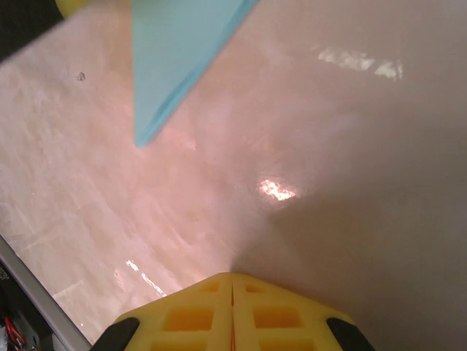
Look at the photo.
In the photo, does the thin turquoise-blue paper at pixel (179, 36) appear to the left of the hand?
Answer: Yes.
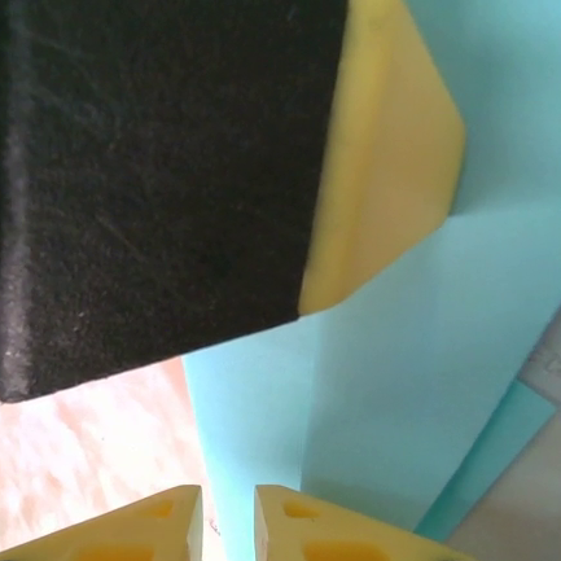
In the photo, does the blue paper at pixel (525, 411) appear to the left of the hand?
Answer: No.
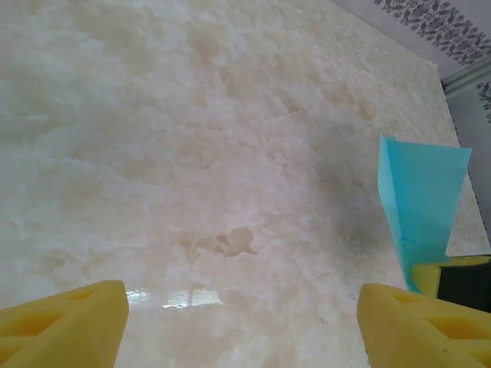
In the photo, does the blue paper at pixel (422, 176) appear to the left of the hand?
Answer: No.
